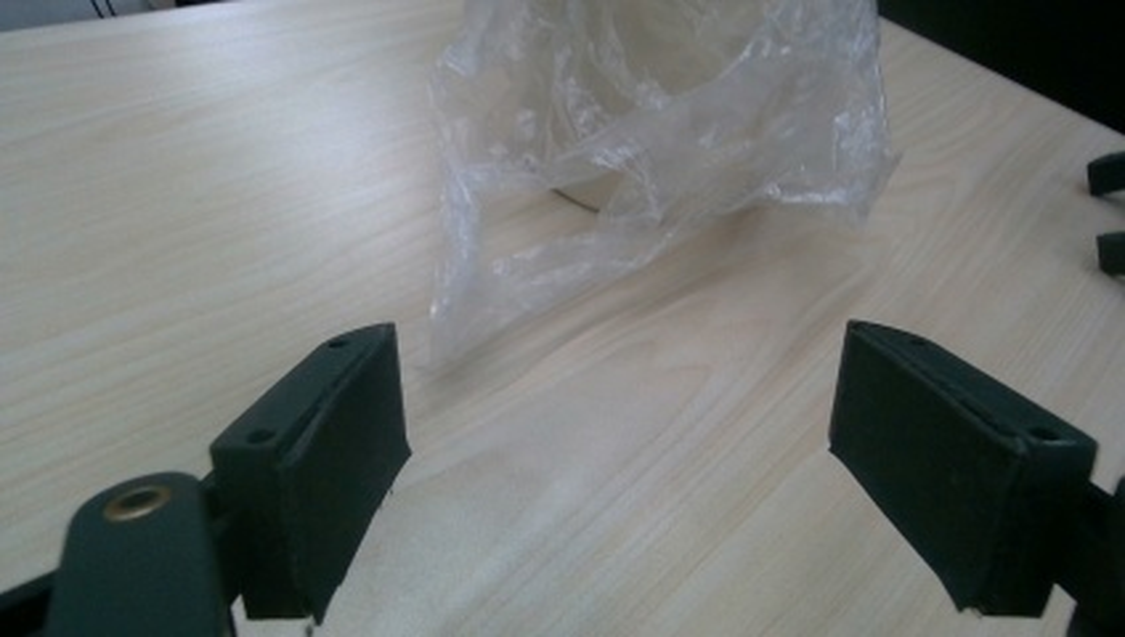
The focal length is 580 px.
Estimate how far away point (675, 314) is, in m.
0.244
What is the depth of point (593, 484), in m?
0.191
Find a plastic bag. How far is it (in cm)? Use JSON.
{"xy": [651, 147], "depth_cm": 19.7}
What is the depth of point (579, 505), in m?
0.186
